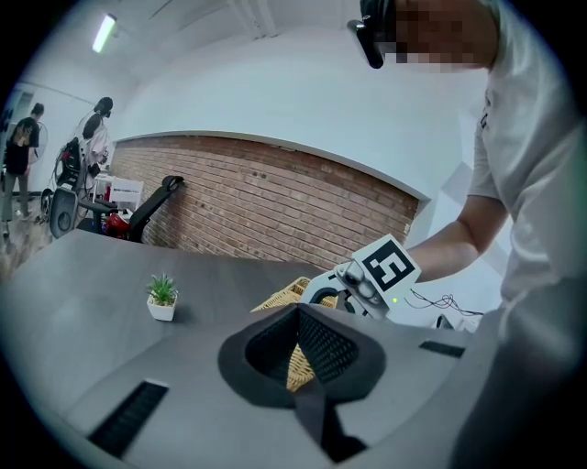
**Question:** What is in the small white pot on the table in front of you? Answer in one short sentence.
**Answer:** There is a small green plant in the pot.

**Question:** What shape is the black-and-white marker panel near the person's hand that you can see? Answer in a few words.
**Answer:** Square

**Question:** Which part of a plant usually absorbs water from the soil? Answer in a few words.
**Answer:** The roots

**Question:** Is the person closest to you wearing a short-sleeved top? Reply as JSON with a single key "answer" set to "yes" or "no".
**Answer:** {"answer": "yes"}

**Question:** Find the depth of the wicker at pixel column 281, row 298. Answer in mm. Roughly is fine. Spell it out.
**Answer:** Two hundred eighty-one millimetres

